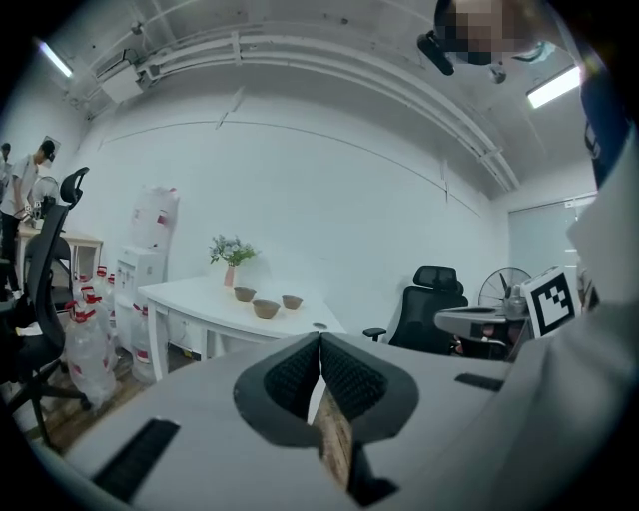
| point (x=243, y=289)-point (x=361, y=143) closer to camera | point (x=243, y=289) |
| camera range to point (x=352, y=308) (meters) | 1.16 |
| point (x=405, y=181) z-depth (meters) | 1.29 |
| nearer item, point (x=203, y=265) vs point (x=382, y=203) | point (x=203, y=265) |
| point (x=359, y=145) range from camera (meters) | 1.23 |
